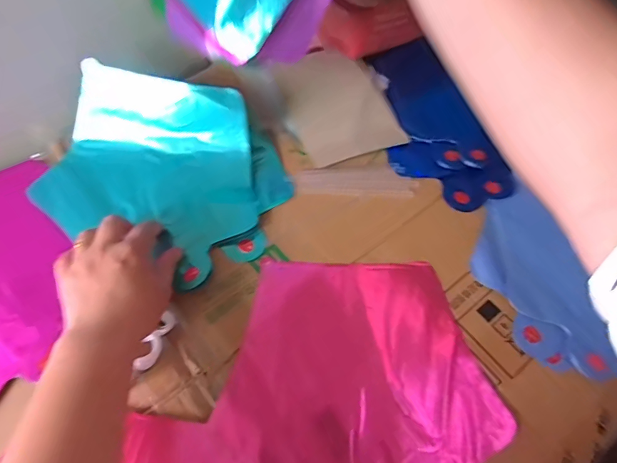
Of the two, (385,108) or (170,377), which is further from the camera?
(385,108)

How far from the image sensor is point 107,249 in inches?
12.87

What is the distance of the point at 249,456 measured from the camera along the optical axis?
0.31 m

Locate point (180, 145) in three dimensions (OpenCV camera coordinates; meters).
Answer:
(-0.142, -0.094, 0.449)

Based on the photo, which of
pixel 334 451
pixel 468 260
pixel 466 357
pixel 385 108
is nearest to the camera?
pixel 334 451

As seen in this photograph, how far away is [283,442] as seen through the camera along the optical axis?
0.32m

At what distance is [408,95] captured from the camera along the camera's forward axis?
1.694ft

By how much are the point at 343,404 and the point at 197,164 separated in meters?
0.29

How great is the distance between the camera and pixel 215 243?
0.40m

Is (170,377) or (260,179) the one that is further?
(260,179)

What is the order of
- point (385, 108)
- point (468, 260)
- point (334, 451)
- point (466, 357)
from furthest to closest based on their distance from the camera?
1. point (385, 108)
2. point (468, 260)
3. point (466, 357)
4. point (334, 451)

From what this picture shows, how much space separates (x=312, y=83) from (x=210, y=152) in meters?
0.16

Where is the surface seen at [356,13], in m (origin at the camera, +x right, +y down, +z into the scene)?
(0.055, -0.254, 0.487)

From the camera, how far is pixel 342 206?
43.6 centimetres

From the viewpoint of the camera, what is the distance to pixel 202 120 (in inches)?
17.44

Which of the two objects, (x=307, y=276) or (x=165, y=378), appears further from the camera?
(x=307, y=276)

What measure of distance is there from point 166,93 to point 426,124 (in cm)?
30.1

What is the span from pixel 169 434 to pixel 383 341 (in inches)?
7.56

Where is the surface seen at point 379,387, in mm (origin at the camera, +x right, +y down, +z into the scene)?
(60, 133, 345)

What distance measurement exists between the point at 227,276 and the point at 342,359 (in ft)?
0.43

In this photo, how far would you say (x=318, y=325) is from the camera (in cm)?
35.9

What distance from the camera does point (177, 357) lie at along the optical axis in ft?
1.14

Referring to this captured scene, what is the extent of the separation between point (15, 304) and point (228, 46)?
12.10 inches
